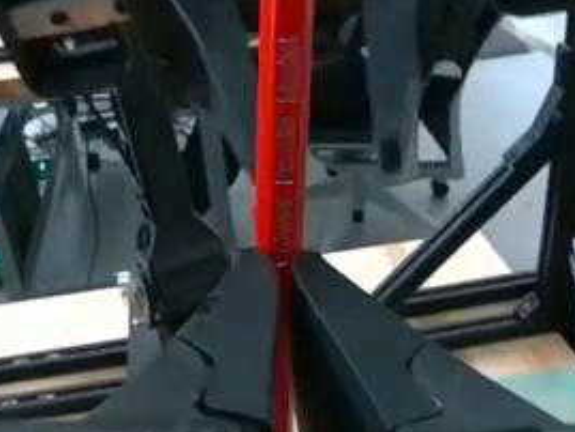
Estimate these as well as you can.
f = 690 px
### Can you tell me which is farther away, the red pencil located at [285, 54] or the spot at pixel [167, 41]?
the spot at pixel [167, 41]

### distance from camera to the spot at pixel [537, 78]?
133.2 inches

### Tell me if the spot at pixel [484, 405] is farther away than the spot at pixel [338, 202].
no

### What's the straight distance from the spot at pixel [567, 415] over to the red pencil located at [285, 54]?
23.2 inches

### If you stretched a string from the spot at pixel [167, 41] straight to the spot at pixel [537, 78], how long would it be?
137.3 inches

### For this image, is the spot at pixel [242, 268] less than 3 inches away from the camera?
no

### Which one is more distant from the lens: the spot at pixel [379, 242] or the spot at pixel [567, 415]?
the spot at pixel [379, 242]

